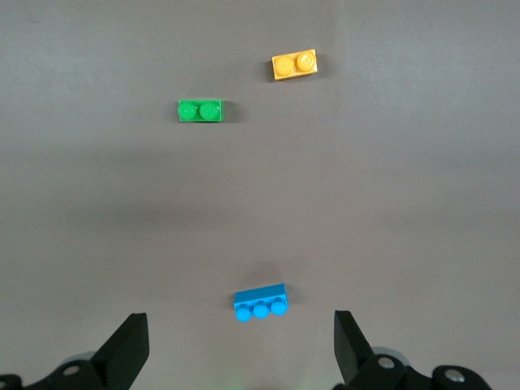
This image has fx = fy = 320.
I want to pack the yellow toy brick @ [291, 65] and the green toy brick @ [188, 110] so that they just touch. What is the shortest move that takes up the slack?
0.086 m

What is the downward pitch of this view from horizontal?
74°

